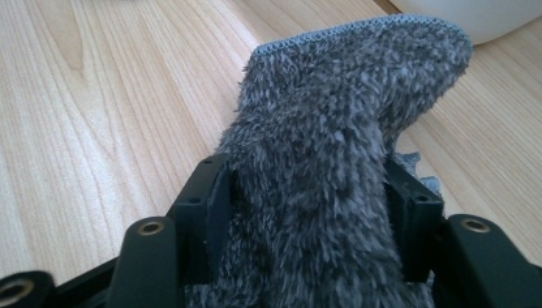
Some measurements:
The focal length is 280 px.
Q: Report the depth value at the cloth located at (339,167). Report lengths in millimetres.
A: 70 millimetres
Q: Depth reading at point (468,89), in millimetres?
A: 159 millimetres
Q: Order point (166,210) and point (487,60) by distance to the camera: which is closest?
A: Point (166,210)
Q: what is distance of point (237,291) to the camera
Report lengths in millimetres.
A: 86 millimetres
